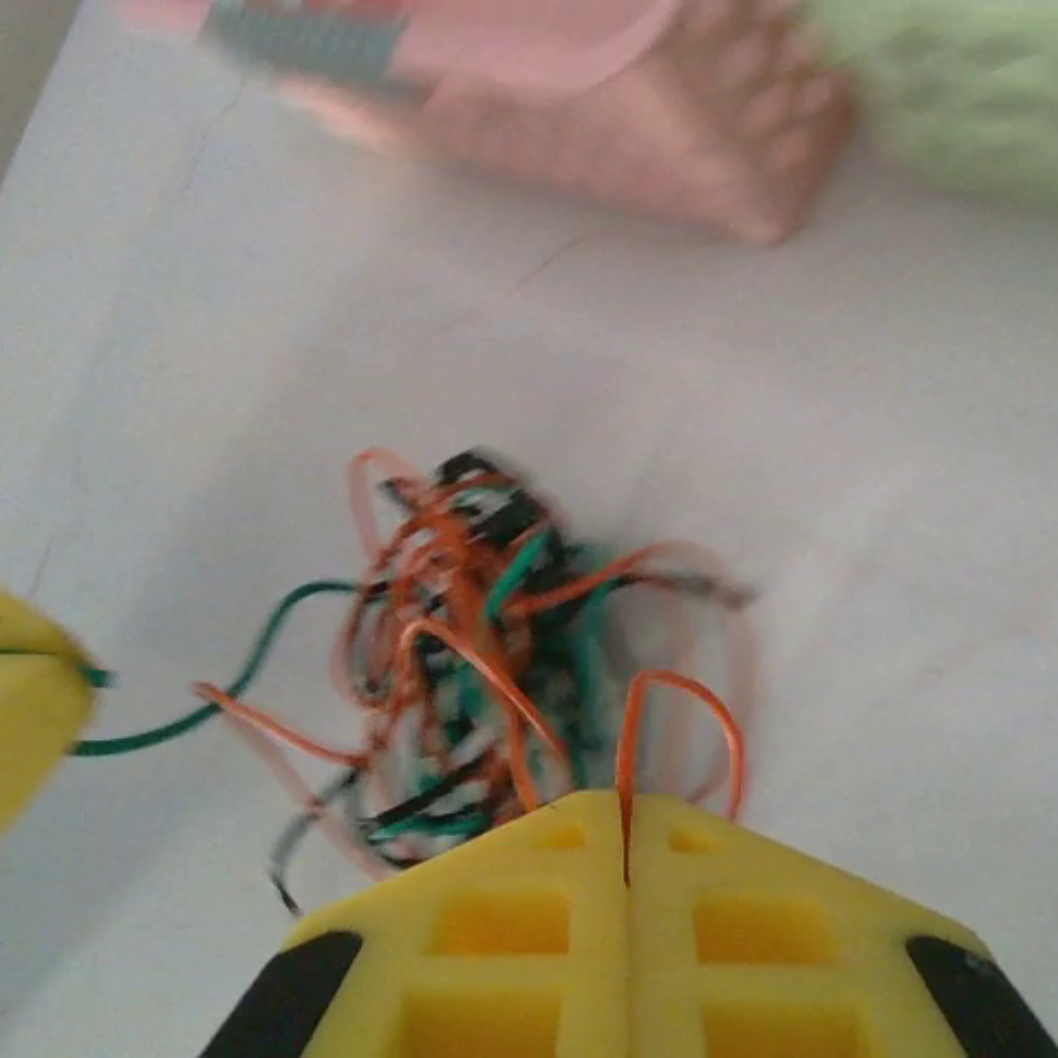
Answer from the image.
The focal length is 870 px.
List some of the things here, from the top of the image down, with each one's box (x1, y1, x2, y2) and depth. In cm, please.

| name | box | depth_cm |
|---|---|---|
| pink plastic basket | [282, 0, 855, 242] | 16.8 |
| black wire | [269, 767, 364, 917] | 24.2 |

